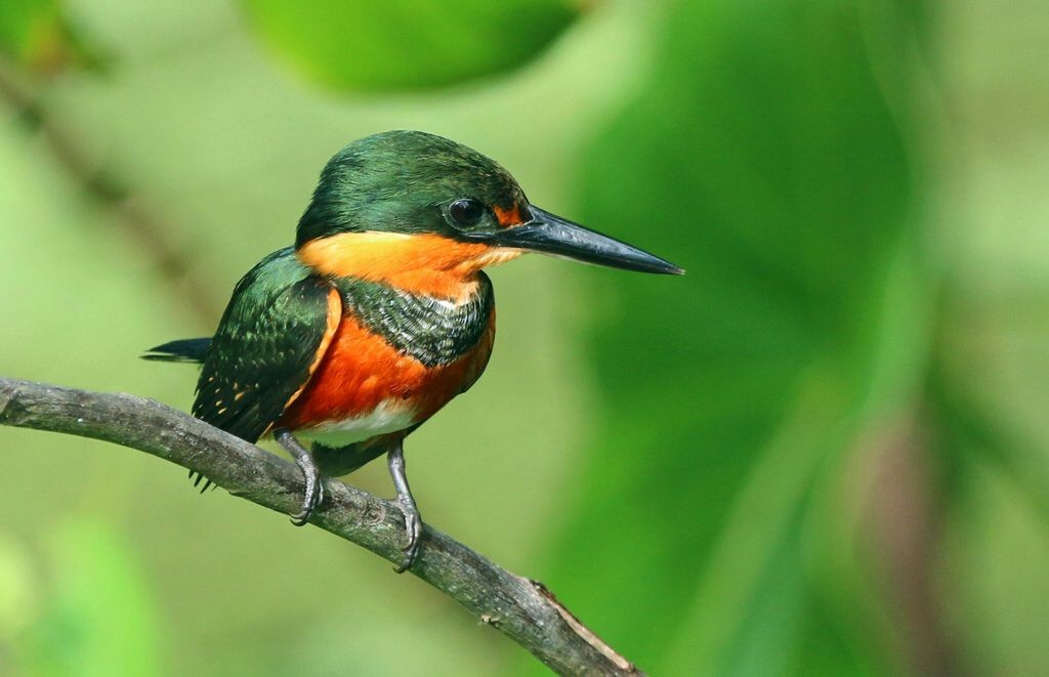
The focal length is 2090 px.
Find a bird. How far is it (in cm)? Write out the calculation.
Location: (378, 310)
Endpoints: (198, 478), (512, 180)
Apparent span = sqrt((512 - 198)^2 + (478 - 180)^2) = 433 px
Physical span: about 6.6 cm
Depth = focal length * physical span / apparent span = 2090 * 6.6 / 433 = 31.9 cm
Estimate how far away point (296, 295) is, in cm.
31.4
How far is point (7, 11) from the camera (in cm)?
39.8
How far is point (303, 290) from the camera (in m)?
0.315
